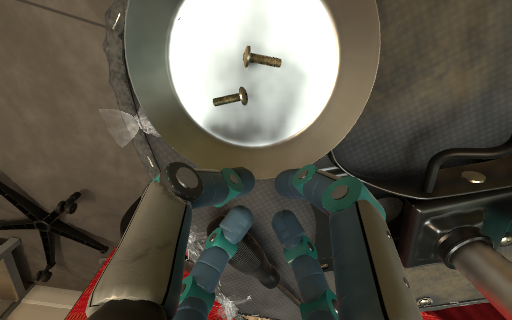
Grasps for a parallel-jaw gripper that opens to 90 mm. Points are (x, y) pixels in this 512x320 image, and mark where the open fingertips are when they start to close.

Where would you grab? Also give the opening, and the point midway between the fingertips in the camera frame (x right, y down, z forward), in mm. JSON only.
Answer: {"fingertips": [[225, 70], [238, 119]], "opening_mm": 36, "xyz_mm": [-17, -47, 157]}

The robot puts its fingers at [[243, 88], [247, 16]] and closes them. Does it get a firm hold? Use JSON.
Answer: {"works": false, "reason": "blocked"}

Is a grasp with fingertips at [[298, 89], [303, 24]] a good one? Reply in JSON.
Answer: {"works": false, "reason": "misses"}

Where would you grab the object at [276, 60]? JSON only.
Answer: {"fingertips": [[261, 82], [263, 25]]}

